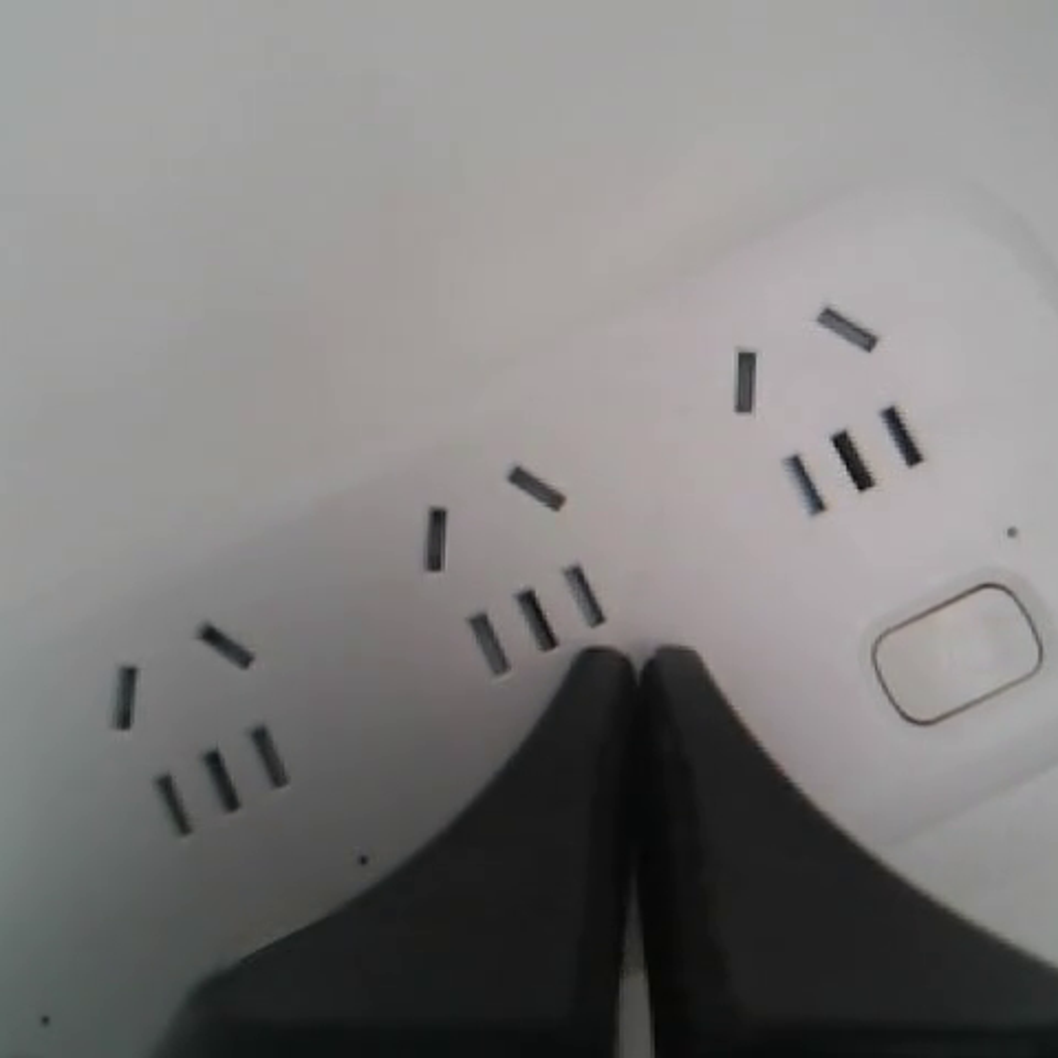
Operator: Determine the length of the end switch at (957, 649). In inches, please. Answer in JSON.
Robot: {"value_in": 0.8}
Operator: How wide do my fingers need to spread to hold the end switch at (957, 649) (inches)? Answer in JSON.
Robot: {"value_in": 0.5}
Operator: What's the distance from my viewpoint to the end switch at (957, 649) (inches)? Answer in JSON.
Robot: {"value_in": 5.0}
